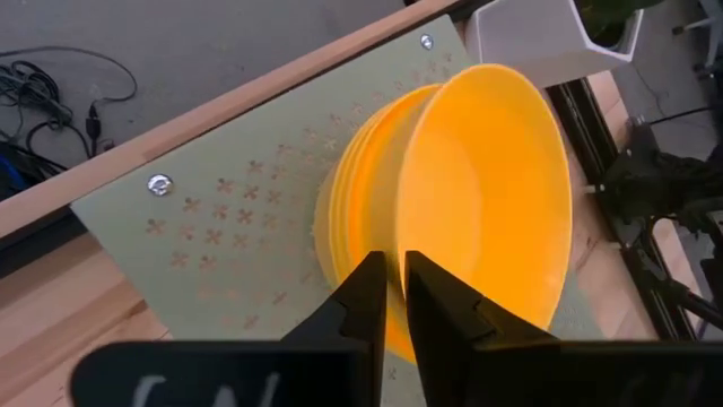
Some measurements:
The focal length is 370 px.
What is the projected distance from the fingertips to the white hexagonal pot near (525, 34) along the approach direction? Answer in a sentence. In the pointing direction, the distance still to close between the jaws and the white hexagonal pot near (525, 34) is 32.7 centimeters.
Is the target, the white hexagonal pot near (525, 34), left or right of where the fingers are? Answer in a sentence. The white hexagonal pot near (525, 34) is positioned to the gripper's right.
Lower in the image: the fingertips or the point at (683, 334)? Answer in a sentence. The point at (683, 334) is lower in the image.
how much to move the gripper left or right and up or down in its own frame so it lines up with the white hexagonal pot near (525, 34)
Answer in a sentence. Move the gripper 15.9 centimeters to the right and 9.6 centimeters up.
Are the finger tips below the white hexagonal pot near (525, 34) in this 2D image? Yes.
